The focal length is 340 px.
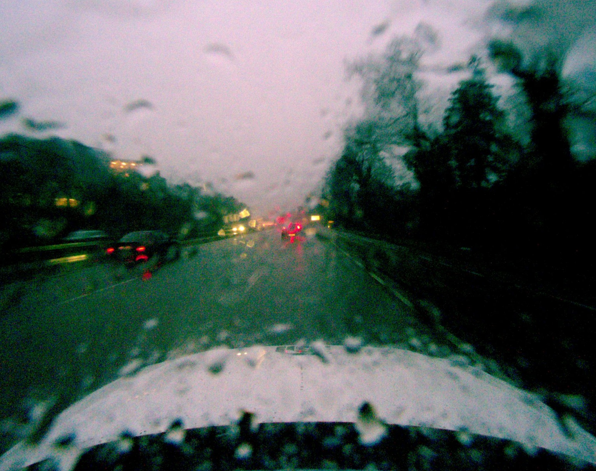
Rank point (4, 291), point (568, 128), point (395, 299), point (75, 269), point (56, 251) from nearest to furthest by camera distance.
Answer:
point (395, 299)
point (4, 291)
point (75, 269)
point (56, 251)
point (568, 128)

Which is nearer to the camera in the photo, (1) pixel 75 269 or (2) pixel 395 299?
(2) pixel 395 299

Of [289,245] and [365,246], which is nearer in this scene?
[365,246]

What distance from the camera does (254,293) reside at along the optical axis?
278 inches

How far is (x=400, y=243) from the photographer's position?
23.7 m

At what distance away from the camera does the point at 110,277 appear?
38.7 ft

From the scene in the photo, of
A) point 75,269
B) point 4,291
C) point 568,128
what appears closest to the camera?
point 4,291

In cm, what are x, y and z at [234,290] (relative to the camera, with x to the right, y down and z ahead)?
(-140, 120, 751)

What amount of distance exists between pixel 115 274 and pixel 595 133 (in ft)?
61.4

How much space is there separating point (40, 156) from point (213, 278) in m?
40.1

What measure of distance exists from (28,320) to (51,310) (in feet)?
2.65

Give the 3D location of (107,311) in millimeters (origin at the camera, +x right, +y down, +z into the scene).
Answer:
(-3357, 1326, 6025)

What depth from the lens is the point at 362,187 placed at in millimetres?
61775

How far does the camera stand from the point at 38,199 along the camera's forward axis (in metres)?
35.3

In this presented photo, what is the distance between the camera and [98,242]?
1178 cm

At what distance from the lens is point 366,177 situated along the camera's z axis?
63.4 m

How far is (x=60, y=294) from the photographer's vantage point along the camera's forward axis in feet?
26.2

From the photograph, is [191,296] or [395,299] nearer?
[395,299]

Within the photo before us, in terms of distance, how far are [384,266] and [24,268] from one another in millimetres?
13420

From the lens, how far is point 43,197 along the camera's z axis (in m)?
39.5

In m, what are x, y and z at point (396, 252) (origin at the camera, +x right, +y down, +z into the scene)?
(4.29, 0.72, 14.65)

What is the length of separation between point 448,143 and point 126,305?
31746mm

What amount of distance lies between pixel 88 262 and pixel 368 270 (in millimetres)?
9517
